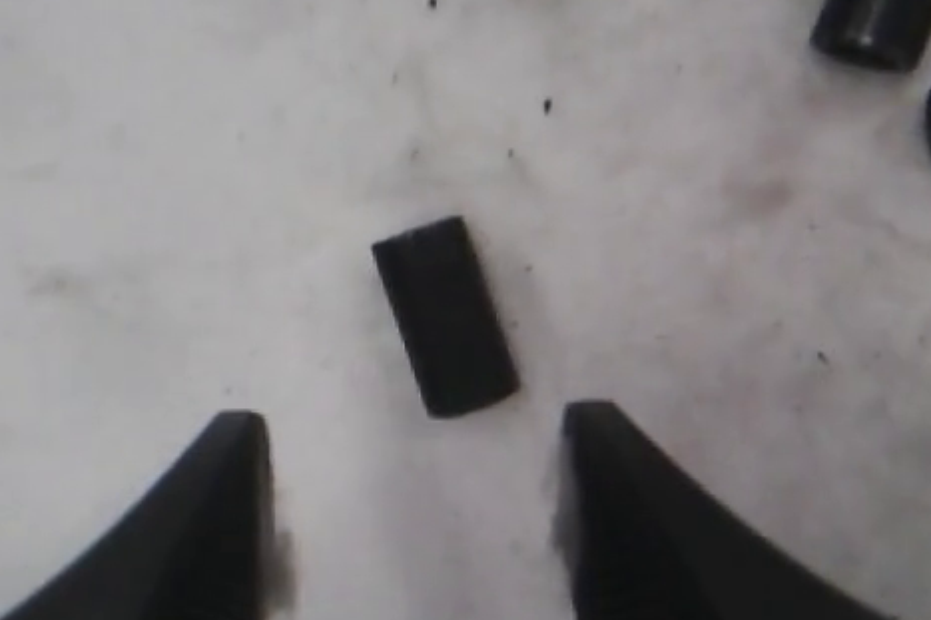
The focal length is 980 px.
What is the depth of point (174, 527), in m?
0.09
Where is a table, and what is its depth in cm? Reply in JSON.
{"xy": [54, 68], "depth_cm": 19.5}
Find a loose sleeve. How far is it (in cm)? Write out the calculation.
Pixel: (447, 311)
Endpoints: (415, 228), (478, 409)
Span in the image = √((478 − 415)² + (409 − 228)²) = 192 px
Physical span ≈ 3.3 cm
Distance from the camera = focal length × physical span / span in the image = 980 × 3.3 / 192 = 16.8 cm
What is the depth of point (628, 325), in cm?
18.2
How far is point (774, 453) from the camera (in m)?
0.18
